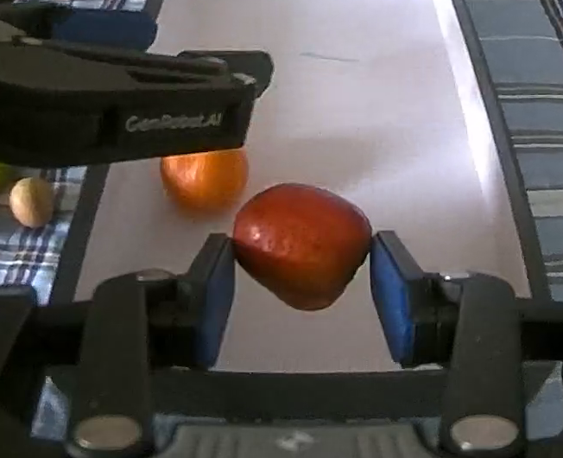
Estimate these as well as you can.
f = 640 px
Input: What's the camera depth reading for the red apple seen at (303, 247)? No need to be exact.
Output: about 14 cm
Input: camera to the round orange fruit seen at (203, 179) distance pls
No need to be exact.
Output: about 28 cm
Input: Estimate the distance that separates the round orange fruit seen at (203, 179) and the red apple seen at (303, 247). No need to be exact.
Output: about 15 cm
Input: How far is the spot at (52, 134) from me, looking through this camera? No need to be exact.
Output: about 14 cm
